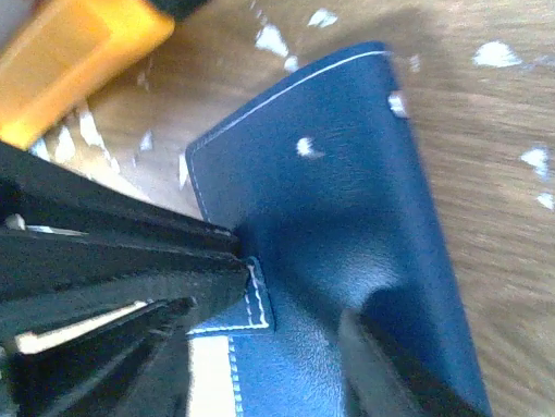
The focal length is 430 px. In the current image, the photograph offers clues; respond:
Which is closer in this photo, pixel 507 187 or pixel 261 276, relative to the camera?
pixel 507 187

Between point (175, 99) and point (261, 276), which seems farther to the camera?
point (175, 99)

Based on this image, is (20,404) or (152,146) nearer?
(20,404)

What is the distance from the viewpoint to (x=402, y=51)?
11.2cm

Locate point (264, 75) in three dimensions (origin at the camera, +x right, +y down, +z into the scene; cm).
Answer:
(-0.4, -4.4, 13.8)

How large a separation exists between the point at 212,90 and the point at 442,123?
0.081 metres

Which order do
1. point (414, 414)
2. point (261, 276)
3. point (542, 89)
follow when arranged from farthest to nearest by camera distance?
point (261, 276) → point (542, 89) → point (414, 414)

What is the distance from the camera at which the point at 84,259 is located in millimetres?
89

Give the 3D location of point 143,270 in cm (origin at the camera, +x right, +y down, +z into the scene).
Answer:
(-3.1, 1.4, 9.7)

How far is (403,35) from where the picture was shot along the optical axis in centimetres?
11.2

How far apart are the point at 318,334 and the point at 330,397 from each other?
18 mm

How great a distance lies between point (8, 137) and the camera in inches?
6.83

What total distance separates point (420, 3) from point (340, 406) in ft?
0.352

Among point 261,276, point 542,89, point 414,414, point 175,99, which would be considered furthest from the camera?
point 175,99

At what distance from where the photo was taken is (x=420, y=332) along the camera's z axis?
0.309 feet

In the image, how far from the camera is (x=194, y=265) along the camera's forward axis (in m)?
0.108

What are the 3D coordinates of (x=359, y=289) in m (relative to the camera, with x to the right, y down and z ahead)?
(0.020, 0.019, 0.104)

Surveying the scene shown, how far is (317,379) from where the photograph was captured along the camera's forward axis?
0.119 metres

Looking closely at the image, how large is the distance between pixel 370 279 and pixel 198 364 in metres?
0.096

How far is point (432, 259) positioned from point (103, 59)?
0.115 m

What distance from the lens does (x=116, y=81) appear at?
0.601 ft

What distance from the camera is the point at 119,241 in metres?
0.113

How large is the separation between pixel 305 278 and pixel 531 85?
0.071 metres
